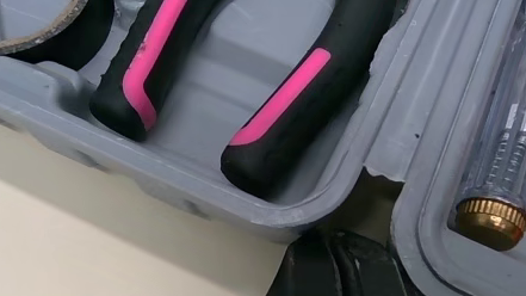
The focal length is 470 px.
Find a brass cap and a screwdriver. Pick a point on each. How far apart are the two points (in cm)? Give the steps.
Brass cap: pixel (495, 224), depth ≈ 8.7 cm
Screwdriver: pixel (500, 198), depth ≈ 8.9 cm
Difference in the image plane ≈ 0.5 cm
Depth difference = 8.9 − 8.7 = 0.2 cm
Total distance = √(difference in the image plane² + depth difference²) = √(0.5² + 0.2²) = 0.5 cm
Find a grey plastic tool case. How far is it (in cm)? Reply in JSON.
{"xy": [408, 131], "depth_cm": 9.2}
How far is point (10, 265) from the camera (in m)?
0.10
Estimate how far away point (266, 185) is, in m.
0.09
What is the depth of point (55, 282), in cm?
9.7
